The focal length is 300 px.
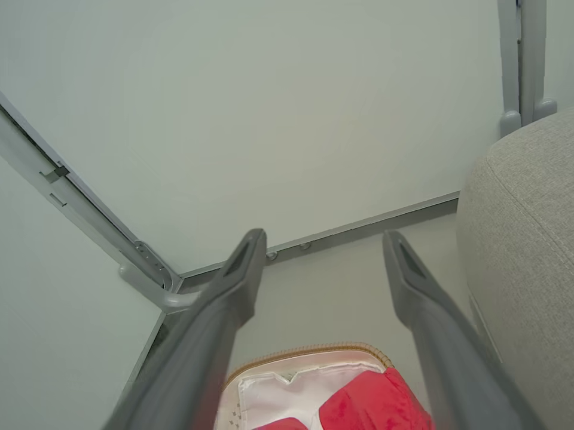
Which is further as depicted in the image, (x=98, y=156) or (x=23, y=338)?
(x=98, y=156)

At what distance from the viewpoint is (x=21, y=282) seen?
56.0 cm

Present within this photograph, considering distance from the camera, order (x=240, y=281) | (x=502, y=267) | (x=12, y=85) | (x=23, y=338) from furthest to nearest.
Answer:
(x=12, y=85) → (x=23, y=338) → (x=502, y=267) → (x=240, y=281)

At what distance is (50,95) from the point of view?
63.1 centimetres

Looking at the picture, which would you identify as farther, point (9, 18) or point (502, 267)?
point (9, 18)

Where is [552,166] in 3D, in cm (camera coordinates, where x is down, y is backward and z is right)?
(-4.7, -25.8, 26.0)

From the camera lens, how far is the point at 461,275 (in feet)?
1.91

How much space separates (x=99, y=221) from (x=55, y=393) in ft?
1.29

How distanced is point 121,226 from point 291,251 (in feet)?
1.58

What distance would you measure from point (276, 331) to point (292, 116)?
0.49m

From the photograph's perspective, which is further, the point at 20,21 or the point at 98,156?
the point at 98,156

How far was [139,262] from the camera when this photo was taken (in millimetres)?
870

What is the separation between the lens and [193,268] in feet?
3.02

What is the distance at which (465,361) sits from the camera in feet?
0.19

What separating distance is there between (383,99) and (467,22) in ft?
0.62

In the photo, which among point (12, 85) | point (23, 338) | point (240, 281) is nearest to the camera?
point (240, 281)

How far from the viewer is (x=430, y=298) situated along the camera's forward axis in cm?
7.5

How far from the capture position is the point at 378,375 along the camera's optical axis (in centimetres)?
36.5

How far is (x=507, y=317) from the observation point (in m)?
0.28

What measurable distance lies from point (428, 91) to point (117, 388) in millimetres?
902

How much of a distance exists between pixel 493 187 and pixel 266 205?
0.53 m

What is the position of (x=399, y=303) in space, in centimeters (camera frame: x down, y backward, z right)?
(2.6, -8.4, 3.4)

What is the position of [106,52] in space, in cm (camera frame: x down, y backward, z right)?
(-30.8, -57.0, -34.1)
